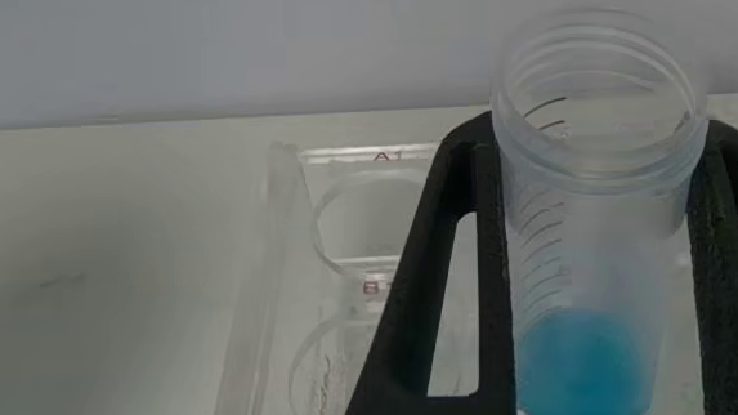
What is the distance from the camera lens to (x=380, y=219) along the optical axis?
0.930 feet

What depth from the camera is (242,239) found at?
0.30m

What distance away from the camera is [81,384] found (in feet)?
0.87

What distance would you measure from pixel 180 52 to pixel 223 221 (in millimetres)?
63

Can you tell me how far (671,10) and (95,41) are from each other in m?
0.20

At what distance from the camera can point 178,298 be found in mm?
282

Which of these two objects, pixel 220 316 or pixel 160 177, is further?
pixel 160 177

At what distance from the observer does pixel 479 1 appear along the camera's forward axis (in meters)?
0.29

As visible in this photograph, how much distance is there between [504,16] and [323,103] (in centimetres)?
7.8

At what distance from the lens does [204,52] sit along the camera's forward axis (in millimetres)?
310

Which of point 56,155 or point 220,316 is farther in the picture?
point 56,155

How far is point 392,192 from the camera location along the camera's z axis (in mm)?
291

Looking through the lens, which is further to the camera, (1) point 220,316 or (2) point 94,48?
(2) point 94,48

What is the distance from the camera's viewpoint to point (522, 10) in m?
0.29

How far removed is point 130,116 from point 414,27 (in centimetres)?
11.5

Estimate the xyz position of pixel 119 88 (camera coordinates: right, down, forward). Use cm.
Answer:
(-8.9, -4.4, 32.4)

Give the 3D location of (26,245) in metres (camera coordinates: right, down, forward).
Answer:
(-0.113, 0.012, 0.305)

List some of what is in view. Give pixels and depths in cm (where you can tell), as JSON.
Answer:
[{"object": "rack", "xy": [274, 353], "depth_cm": 25.8}, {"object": "blue tube", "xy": [590, 353]}]
